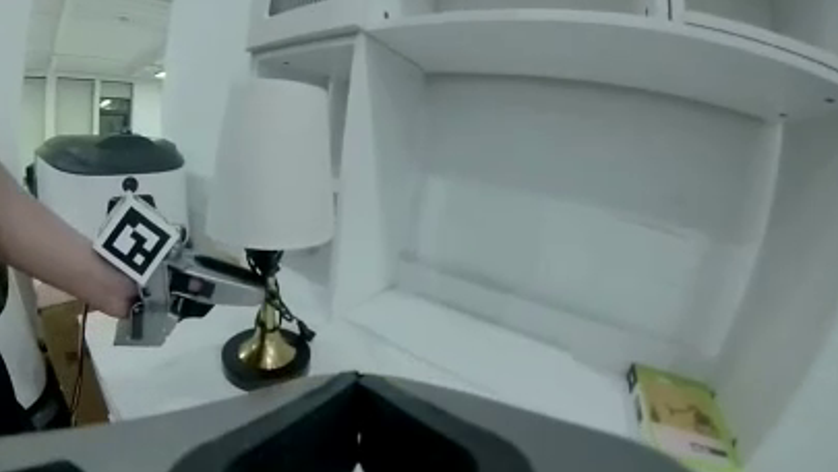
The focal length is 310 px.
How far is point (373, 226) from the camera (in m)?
0.59
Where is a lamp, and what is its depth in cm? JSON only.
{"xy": [272, 195], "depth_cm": 31.4}
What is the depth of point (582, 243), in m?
0.52
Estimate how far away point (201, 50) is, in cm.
108.7
